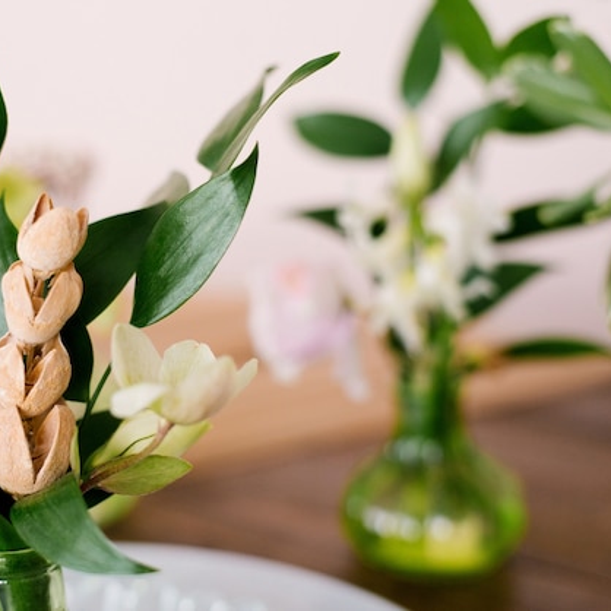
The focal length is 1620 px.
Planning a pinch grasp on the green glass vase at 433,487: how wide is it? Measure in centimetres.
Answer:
8.5 cm
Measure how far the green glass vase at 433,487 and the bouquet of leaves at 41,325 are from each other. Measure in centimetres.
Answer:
38.1 cm
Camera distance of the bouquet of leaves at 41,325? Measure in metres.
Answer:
0.465 m
